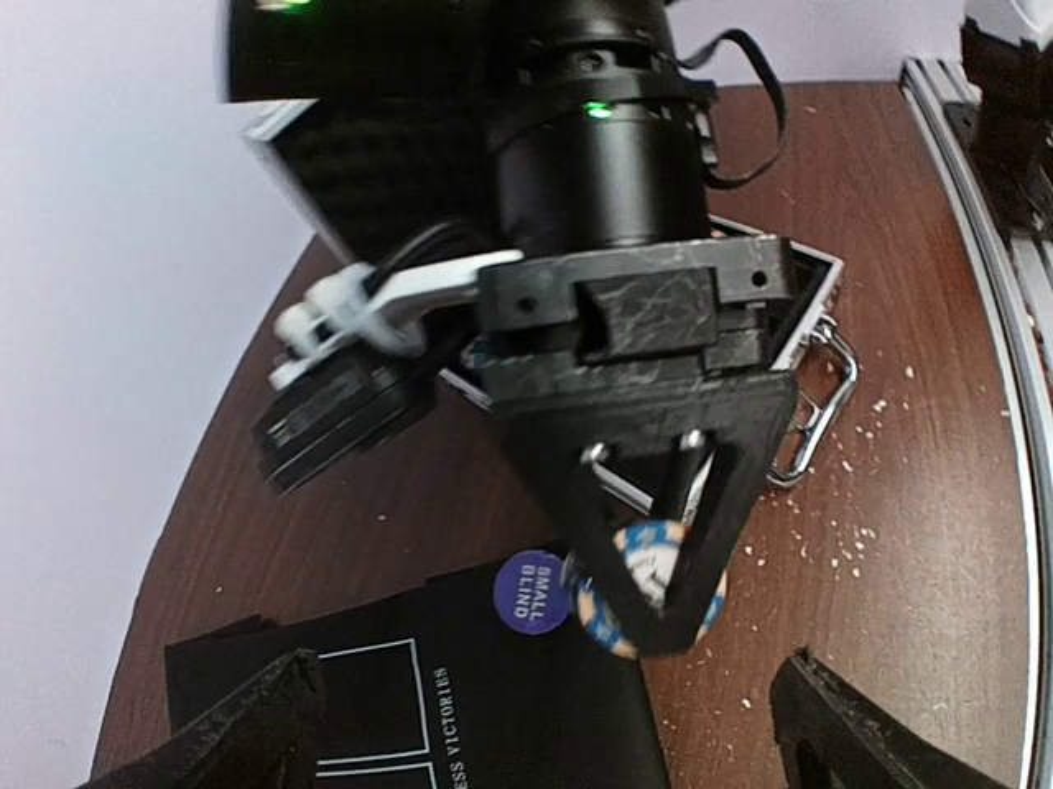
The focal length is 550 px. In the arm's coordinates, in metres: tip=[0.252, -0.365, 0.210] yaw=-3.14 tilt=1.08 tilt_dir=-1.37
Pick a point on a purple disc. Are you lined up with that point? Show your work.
Purple disc: pixel (532, 604)
Spot straight below the gripper: (688, 720)
Gap right in the image ≈ -0.076 m
Gap up in the image ≈ 0.066 m
Image right, in the arm's axes = (cos(yaw), sin(yaw)) = (cos(-3.14), sin(-3.14)) = (-1.000, -0.002)
Image up, in the arm's axes = (-sin(yaw), cos(yaw)) = (0.002, -1.000)
Move = gap right × image right + gap up × image up = -0.076 × (-1.000, -0.002) + 0.066 × (0.002, -1.000) = (0.076, -0.066) m
Goal = tip + move = (0.252, -0.365) + (0.076, -0.066) = (0.328, -0.431) m
Distance to move = √(0.076² + (-0.066)²) = 0.101 m
Lined up (within 0.02 m)? 0.101 ≥ 0.02, so no
